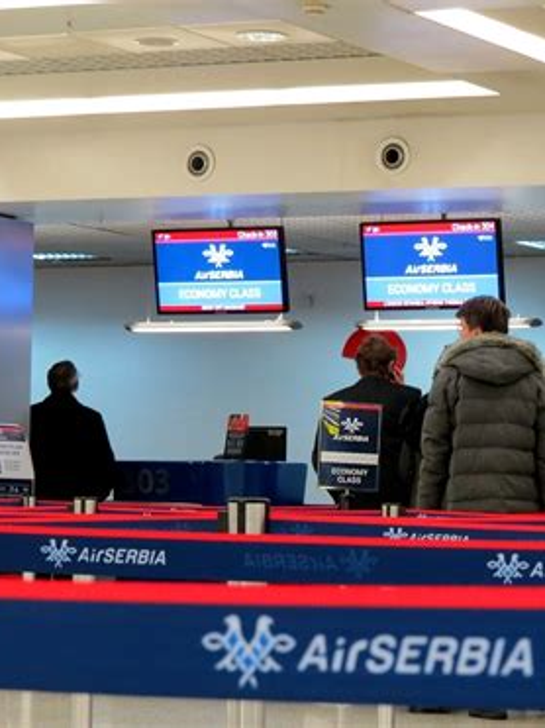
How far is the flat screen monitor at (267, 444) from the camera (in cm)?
2273.3
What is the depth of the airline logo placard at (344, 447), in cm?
1120.0
